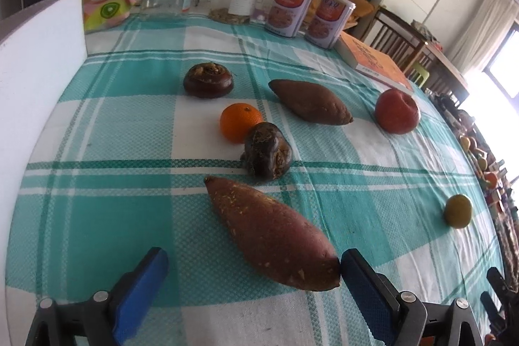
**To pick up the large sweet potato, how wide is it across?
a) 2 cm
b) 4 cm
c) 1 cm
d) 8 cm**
b

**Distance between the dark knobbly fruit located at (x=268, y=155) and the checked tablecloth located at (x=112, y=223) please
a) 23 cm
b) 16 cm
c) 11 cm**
c

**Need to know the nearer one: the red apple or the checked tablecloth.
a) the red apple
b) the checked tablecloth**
b

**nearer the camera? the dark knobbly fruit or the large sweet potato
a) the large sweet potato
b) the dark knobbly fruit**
a

